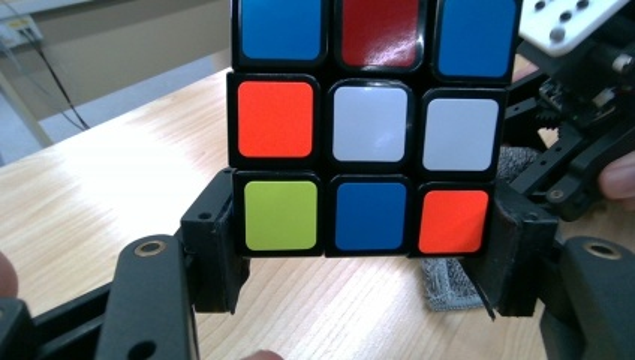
range to point (83, 270): 23.2 cm
distance from camera to point (47, 96): 121.5 cm
point (93, 59) z distance from camera: 128.6 cm
